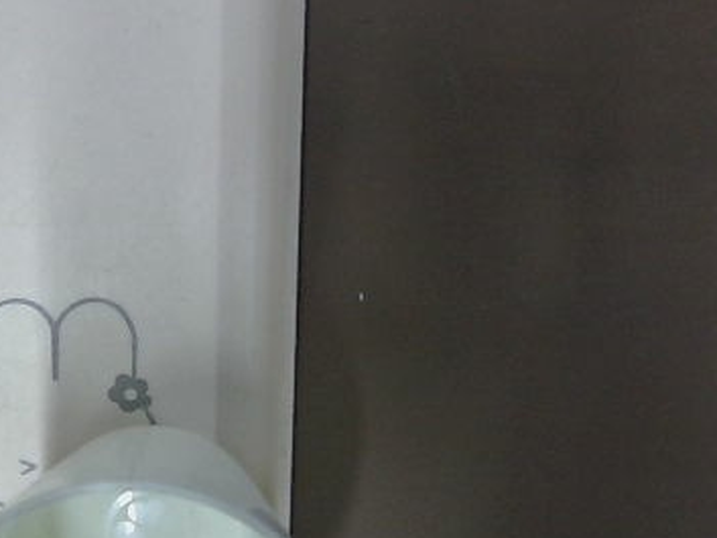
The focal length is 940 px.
sensor-to-surface at (545, 297) distance: 24.5 centimetres
camera depth of the surface at (238, 230): 23.0 centimetres
Distance (the surface at (634, 354), the surface at (458, 469)): 5.4 centimetres
the surface at (618, 49) depth (from camera): 24.3 centimetres
estimated depth of the surface at (634, 354): 25.0 centimetres
the surface at (458, 469) z distance from camera: 24.5 centimetres
the surface at (332, 407) distance to camera: 23.9 centimetres
